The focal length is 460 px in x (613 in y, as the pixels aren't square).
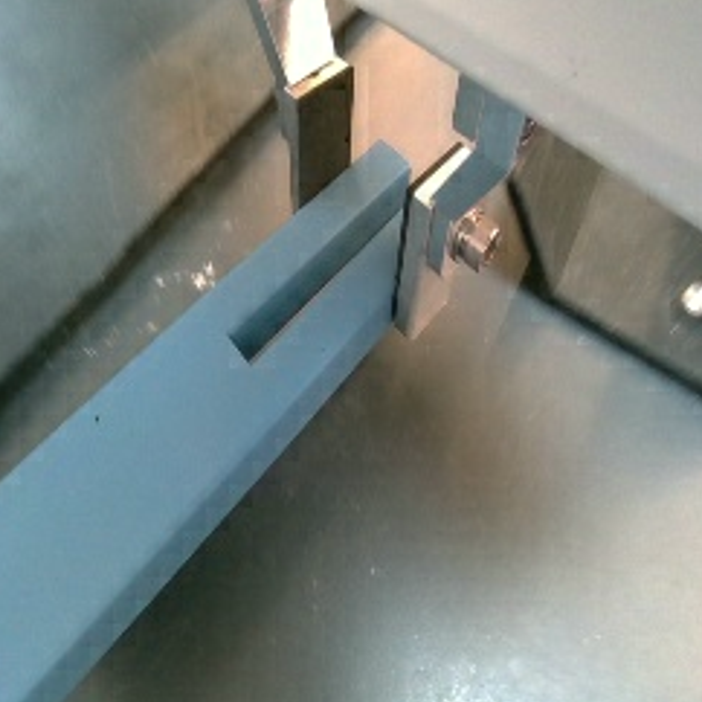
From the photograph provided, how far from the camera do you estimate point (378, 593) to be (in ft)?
0.441

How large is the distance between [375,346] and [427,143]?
0.096 metres

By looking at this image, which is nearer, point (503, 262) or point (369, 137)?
point (503, 262)

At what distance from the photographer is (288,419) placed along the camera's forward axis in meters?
0.123

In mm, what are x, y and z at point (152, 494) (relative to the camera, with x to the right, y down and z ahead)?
(-48, 26, 108)

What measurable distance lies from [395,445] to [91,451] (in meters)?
0.092

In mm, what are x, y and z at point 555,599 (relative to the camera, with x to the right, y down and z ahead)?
(60, 55, 135)

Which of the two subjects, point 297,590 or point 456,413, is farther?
point 456,413

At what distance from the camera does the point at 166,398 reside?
0.385 ft

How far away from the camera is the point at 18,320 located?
0.154 m

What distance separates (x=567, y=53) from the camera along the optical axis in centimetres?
6.1

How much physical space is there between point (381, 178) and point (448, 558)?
0.096 meters

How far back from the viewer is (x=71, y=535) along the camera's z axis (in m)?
0.102

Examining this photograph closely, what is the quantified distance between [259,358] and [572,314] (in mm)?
123

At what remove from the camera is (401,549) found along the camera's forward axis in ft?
0.461

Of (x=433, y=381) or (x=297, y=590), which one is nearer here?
(x=297, y=590)

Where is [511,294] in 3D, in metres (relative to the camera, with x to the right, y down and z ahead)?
(0.065, -0.017, 0.185)

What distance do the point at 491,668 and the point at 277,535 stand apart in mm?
68

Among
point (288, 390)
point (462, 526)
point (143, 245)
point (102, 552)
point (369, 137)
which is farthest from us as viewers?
point (369, 137)

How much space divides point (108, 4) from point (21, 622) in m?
0.173

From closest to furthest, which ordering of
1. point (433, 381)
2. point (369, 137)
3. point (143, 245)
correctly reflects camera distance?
point (433, 381) → point (143, 245) → point (369, 137)

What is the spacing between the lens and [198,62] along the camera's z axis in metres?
0.200

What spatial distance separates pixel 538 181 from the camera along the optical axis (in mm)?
169
